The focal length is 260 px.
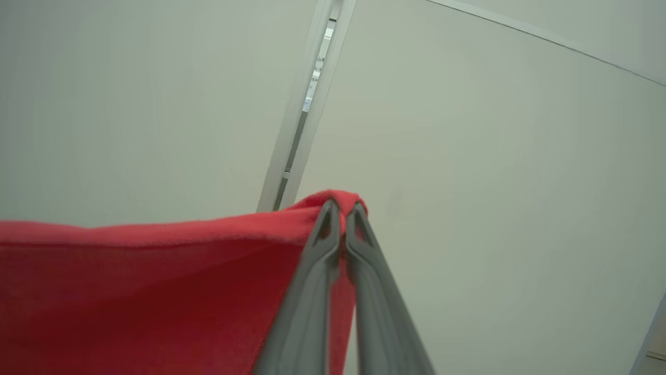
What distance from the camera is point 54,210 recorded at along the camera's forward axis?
0.664m

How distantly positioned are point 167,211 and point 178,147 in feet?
0.546

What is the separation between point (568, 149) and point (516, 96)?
18.3 cm

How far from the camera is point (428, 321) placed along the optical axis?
0.630m

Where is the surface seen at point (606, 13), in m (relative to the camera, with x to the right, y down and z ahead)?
(0.706, -0.447, 0.616)

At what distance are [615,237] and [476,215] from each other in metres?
0.356

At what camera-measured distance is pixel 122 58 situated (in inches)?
25.56

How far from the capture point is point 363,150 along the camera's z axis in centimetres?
64.0

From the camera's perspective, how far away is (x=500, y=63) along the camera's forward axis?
2.059 ft

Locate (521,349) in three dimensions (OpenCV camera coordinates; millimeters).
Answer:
(467, 405, 618)

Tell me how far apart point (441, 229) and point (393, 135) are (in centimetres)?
26.1

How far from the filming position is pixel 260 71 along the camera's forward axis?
644 millimetres

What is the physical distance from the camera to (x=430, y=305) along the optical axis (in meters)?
0.630

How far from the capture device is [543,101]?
62.2 centimetres

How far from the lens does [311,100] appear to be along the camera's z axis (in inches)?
25.35

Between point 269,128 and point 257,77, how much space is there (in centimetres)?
13.2

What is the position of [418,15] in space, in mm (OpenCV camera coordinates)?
(214, -427, 635)

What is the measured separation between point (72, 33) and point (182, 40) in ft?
1.030
